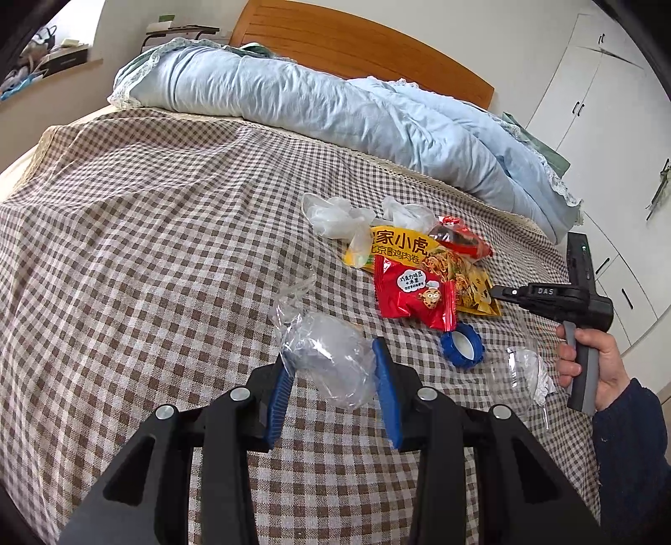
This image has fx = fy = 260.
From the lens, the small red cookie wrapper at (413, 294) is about 0.233 m away.
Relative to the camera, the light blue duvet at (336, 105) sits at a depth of 0.444 m.
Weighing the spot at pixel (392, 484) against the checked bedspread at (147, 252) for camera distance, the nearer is the spot at pixel (392, 484).
